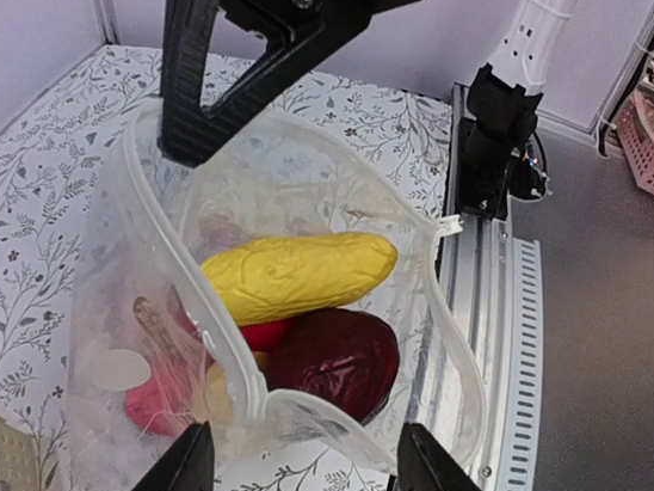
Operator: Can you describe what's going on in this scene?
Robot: A wrist or gripper camera looks down at a translucent bin holding several colorful items that look like toy fruit or vegetables, with dark gripper parts showing at the top and bottom edges. The bin sits on a white surface with a leafy print. Off to the right are a metal rail, a pale slotted strip, some black and white equipment and a grey floor.
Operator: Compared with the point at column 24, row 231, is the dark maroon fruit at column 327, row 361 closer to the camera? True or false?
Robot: true
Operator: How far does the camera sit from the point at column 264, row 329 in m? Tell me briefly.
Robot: The depth is 0.224 m.
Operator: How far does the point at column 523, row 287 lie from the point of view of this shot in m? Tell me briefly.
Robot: The camera is 0.428 m from the point at column 523, row 287.
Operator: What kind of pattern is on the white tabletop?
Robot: It has a grey print of leafy vines and sprigs.
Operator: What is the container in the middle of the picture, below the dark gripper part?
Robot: It is a translucent whitish bin with a scooped, open front.
